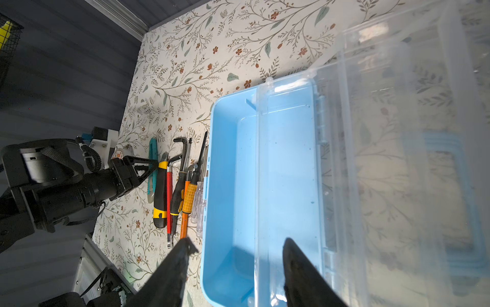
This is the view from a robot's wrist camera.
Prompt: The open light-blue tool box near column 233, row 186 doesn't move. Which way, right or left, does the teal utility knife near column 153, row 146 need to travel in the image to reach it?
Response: right

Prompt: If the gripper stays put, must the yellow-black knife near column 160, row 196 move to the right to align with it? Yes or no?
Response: Yes

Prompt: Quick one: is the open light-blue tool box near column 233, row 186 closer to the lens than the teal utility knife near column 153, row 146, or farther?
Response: closer

